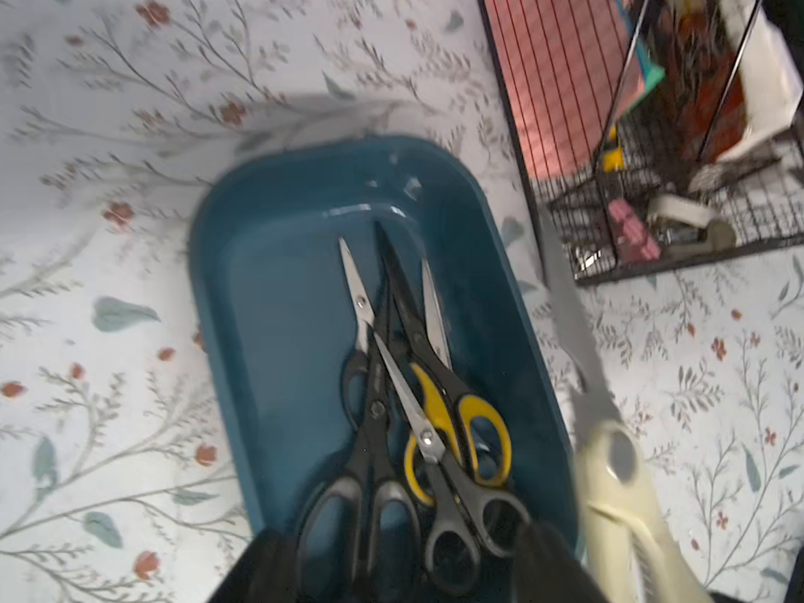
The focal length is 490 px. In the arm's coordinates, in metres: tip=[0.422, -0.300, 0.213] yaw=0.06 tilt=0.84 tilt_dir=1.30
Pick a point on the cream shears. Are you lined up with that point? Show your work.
Cream shears: pixel (619, 503)
Where the gripper would land if lowered vertically: (280, 480)
Gap right in the picture ≈ 0.076 m
Gap up in the picture ≈ 0.002 m
Picture right, in the arm's axes = (cos(yaw), sin(yaw)) = (cos(0.06), sin(0.06)) = (0.998, 0.060)
Picture up, in the arm's axes = (-sin(yaw), cos(yaw)) = (-0.060, 0.998)
Move = gap right × picture right + gap up × picture up = 0.076 × (0.998, 0.060) + 0.002 × (-0.060, 0.998) = (0.076, 0.007) m
New position = tip + move = (0.422, -0.300) + (0.076, 0.007) = (0.498, -0.293) m
Distance to move = √(0.076² + 0.007²) = 0.076 m
Lined up (within 0.02 m)? 0.076 ≥ 0.02, so no
